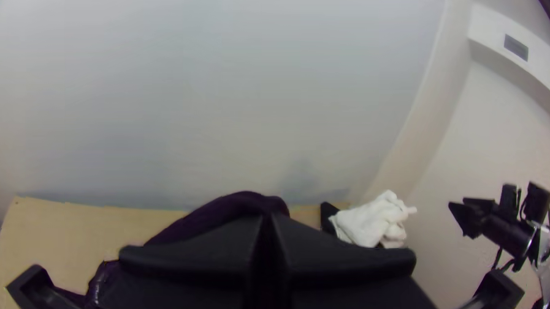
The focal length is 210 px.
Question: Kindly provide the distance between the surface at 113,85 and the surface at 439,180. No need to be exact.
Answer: roughly 2094 millimetres

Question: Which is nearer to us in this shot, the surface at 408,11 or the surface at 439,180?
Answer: The surface at 408,11 is the nearer one.

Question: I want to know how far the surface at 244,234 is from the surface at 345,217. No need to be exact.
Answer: roughly 602 millimetres

